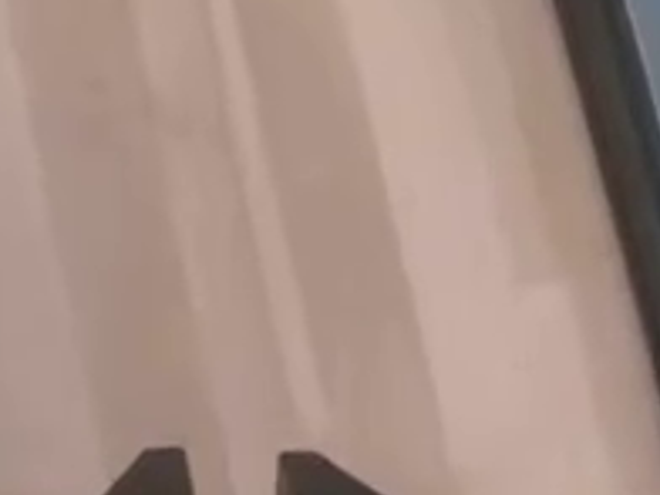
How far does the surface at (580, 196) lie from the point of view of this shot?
roughly 50.9 centimeters
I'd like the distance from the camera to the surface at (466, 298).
roughly 48.0 centimeters
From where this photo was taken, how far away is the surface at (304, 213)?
roughly 46.2 centimeters
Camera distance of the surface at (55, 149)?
roughly 43.1 centimeters
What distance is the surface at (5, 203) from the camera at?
roughly 41.9 centimeters
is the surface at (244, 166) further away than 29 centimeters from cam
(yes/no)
yes
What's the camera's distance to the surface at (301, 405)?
roughly 44.4 centimeters
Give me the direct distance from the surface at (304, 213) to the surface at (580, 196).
roughly 12.7 centimeters
